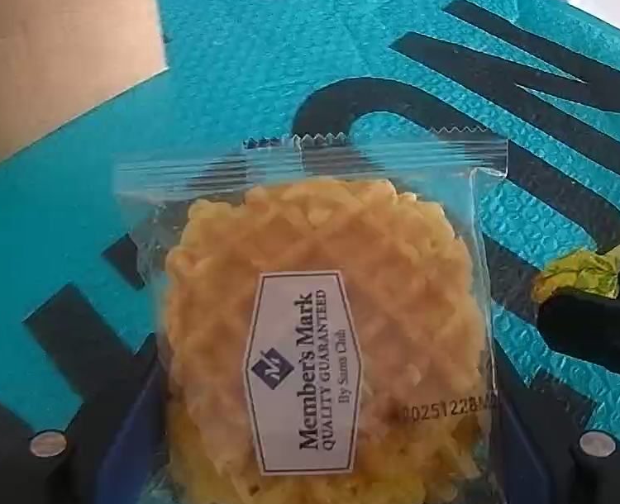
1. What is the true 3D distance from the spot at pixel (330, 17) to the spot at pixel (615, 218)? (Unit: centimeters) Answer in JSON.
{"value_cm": 19.0}
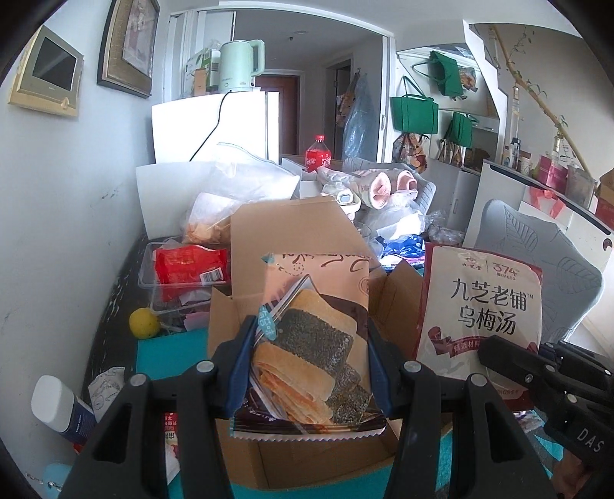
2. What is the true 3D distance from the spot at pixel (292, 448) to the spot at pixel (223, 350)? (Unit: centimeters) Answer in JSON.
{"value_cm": 21.2}
